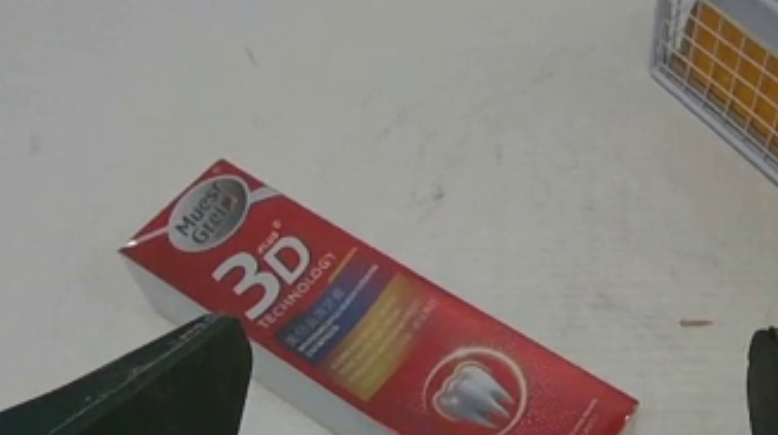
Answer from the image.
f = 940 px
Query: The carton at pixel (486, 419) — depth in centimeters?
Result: 30.5 cm.
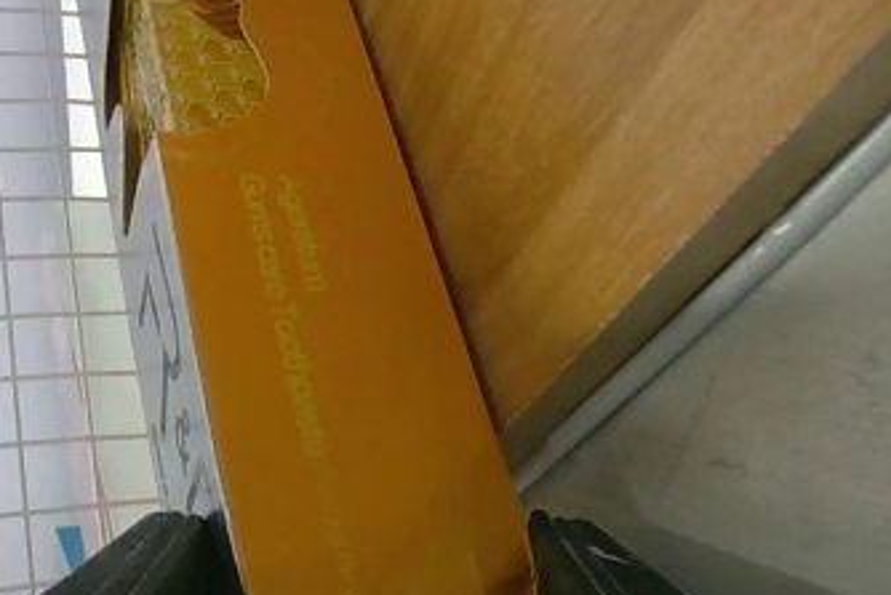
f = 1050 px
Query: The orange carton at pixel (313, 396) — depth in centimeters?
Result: 13.3 cm.
